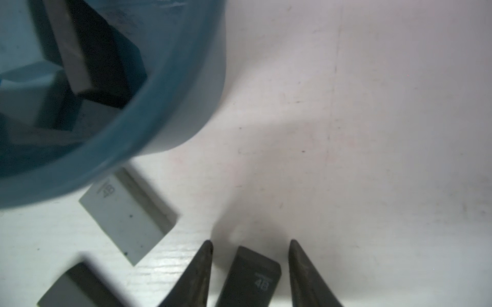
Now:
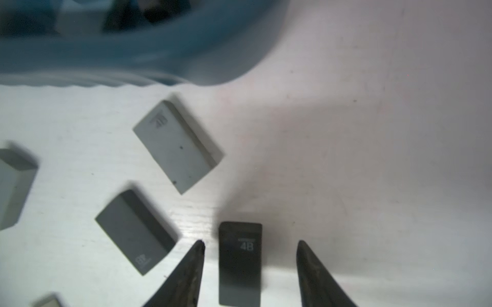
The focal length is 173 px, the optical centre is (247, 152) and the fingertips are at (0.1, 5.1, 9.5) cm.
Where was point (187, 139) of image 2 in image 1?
[137, 206]
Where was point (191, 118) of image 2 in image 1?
[144, 181]
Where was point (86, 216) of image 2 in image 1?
[31, 298]
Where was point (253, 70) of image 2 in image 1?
[202, 130]
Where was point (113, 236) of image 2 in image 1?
out of view
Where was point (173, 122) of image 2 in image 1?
[121, 190]
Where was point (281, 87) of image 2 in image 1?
[232, 143]
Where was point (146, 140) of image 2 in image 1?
[94, 211]
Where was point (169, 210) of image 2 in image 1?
[125, 280]
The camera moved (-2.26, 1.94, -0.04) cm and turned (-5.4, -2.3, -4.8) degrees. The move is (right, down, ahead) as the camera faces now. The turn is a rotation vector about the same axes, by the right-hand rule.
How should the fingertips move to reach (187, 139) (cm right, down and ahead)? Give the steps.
Same point in image 1: (137, 206)
Lens distortion: small
Without the rotation = (137, 206) rotated by (5.4, 2.3, 4.8) degrees = (145, 179)
Parallax in x = 145 - 187 = -42 px
Pixels from centre = 145 - 247 = -102 px
Depth = (focal length * move right - pixels from centre * move ahead) / parallax = (173 * (-2.26) - (-102) * (-0.04)) / (-42) = (-390.98 - 4.08) / (-42) = -395.06 / (-42) = 9.4 cm
Right of the camera = (x - centre x) * depth / focal length = (187 - 247) * 9.4 / 173 = -3.3 cm
Down from the camera = (y - centre y) * depth / focal length = (139 - 152) * 9.4 / 173 = -0.7 cm
Offset = (right, down, depth) - fingertips = (-3.3, -0.7, 9.4) - (0.1, 5.1, 9.5) = (-3.4, -5.8, -0.1) cm
Is that point where the fingertips would close? no
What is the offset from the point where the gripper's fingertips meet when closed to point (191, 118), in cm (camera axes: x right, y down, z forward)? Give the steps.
Same point in image 1: (144, 181)
Lens distortion: small
Without the rotation = (144, 181) rotated by (5.4, 2.3, 4.8) degrees = (153, 156)
Parallax in x = 153 - 191 = -38 px
Pixels from centre = 153 - 247 = -94 px
Depth = (focal length * move right - pixels from centre * move ahead) / parallax = (173 * (-2.26) - (-94) * (-0.04)) / (-38) = (-390.98 - 3.76) / (-38) = -394.74 / (-38) = 10.4 cm
Right of the camera = (x - centre x) * depth / focal length = (191 - 247) * 10.4 / 173 = -3.4 cm
Down from the camera = (y - centre y) * depth / focal length = (118 - 152) * 10.4 / 173 = -2.0 cm
Offset = (right, down, depth) - fingertips = (-3.4, -2.0, 10.4) - (0.1, 5.1, 9.5) = (-3.5, -7.1, 0.9) cm
Is that point where the fingertips would close? no
